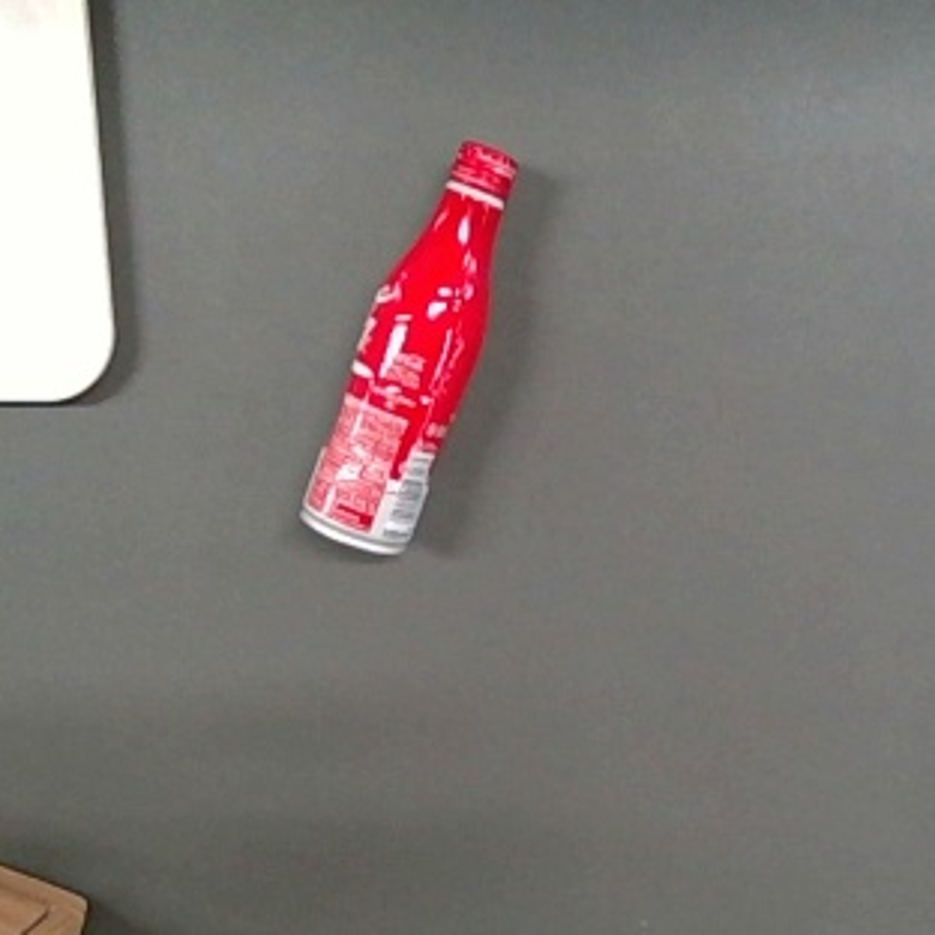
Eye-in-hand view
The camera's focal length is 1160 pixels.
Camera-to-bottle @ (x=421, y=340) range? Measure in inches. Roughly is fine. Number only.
20
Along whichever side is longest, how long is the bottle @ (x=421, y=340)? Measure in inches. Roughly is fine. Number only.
8
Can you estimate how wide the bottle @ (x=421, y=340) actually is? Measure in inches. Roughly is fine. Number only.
2
